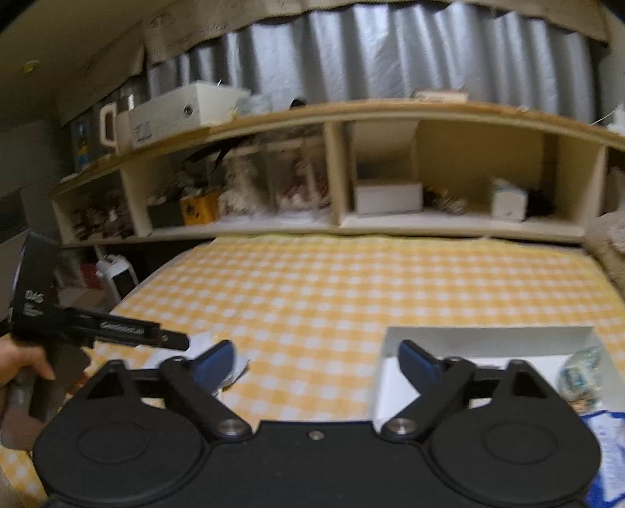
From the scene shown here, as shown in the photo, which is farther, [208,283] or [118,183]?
[118,183]

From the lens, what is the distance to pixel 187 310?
0.488m

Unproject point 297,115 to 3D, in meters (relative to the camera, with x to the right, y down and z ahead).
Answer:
(-0.047, -0.340, 0.571)

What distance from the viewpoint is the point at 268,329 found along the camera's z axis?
17.26 inches

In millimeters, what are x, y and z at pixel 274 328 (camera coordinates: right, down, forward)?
(-70, 87, 440)

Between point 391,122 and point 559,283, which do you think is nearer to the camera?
point 559,283

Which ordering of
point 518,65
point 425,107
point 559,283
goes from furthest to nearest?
point 518,65
point 425,107
point 559,283

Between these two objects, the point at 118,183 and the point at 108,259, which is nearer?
the point at 108,259

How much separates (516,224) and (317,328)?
56.7 cm

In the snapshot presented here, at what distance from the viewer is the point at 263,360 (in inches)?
15.27

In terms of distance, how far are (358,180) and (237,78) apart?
1.908 ft

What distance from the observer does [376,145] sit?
0.699m

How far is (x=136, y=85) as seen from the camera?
2.920ft

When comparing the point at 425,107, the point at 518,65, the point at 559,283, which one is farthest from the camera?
the point at 518,65

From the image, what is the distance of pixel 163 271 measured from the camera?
2.026 feet

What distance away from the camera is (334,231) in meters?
0.687

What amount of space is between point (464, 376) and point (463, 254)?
1.785ft

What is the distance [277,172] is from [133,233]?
59.2 centimetres

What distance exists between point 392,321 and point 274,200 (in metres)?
0.522

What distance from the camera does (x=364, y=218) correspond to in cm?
71.9

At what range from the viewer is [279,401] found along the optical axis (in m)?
0.330

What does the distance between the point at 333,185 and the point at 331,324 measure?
0.346 m

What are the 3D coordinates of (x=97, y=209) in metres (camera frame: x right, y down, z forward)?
(-1.074, -0.300, 1.081)
